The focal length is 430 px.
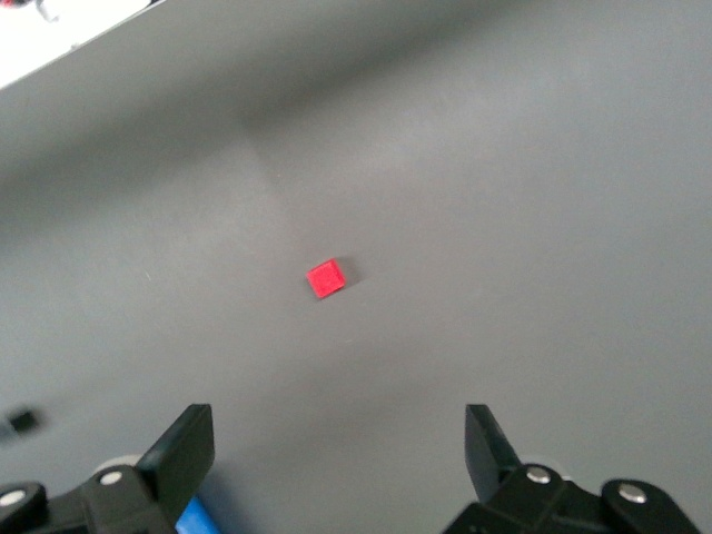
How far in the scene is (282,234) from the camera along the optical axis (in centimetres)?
58.8

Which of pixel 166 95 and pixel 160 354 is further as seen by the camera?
pixel 160 354

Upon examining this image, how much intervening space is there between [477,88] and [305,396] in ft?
1.56

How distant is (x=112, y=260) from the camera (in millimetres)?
599

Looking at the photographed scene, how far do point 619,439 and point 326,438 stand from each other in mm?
409

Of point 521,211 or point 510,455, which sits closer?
point 510,455

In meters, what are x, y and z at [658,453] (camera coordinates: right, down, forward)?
(0.417, 0.257, 0.594)

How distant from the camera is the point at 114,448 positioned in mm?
636

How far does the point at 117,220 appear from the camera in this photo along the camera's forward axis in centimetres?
59.1

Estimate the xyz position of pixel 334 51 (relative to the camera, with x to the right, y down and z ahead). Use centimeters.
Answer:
(-3.2, -27.9, 55.1)

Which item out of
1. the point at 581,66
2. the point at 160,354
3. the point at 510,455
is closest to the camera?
the point at 510,455

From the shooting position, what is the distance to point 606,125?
1.795 ft

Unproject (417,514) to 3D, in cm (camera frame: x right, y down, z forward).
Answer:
(8.5, 35.7, 62.1)

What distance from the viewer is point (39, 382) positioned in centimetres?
62.9

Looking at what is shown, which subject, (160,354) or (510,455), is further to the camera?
(160,354)

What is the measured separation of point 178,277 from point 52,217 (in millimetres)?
195

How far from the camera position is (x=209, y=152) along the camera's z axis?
0.58m

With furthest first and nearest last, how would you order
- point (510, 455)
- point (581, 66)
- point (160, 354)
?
point (160, 354)
point (581, 66)
point (510, 455)

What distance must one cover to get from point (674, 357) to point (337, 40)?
61.7 centimetres

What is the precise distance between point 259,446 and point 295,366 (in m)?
0.13

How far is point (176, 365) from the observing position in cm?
61.4

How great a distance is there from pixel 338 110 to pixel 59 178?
396 millimetres

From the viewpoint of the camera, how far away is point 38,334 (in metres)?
0.62
